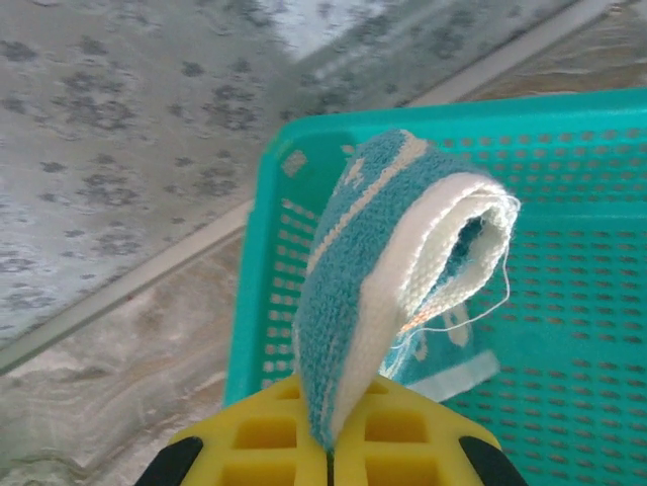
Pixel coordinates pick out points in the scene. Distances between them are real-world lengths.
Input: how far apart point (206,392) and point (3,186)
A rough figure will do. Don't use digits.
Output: Nine inches.
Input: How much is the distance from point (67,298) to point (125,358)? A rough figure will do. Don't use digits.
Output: Four inches.
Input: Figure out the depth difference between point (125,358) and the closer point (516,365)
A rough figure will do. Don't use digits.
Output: Four inches.
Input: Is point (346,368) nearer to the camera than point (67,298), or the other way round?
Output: Point (346,368).
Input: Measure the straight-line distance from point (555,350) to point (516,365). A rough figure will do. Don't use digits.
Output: One inch.
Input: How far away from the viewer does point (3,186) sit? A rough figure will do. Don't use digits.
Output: Ten inches.
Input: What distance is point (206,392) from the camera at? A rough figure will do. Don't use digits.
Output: Fourteen inches.
